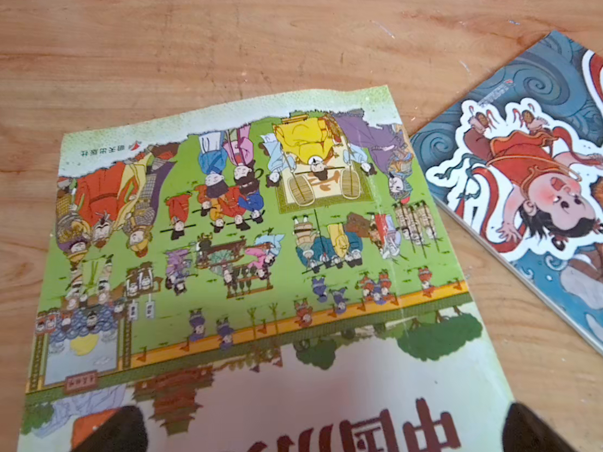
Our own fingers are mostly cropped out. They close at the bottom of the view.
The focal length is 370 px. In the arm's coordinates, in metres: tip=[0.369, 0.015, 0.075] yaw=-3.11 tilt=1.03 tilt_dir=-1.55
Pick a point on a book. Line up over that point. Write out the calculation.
Book: pixel (256, 302)
Going straight down, the gripper lands at: (316, 439)
Offset right in the image ~ -0.026 m
Offset up in the image ~ 0.050 m
Image right, in the arm's axes = (cos(yaw), sin(yaw)) = (cos(-3.11), sin(-3.11)) = (-1.000, -0.032)
Image up, in the arm's axes = (-sin(yaw), cos(yaw)) = (0.032, -1.000)
Move = offset right * image right + offset up * image up = -0.026 * (-1.000, -0.032) + 0.050 * (0.032, -1.000) = (0.028, -0.049) m
New position = tip + move = (0.369, 0.015) + (0.028, -0.049) = (0.397, -0.034) m
Distance to move = sqrt(0.028**2 + (-0.049)**2) = 0.056 m
Lined up before the move (within 0.02 m)? 0.056 >= 0.02, so no
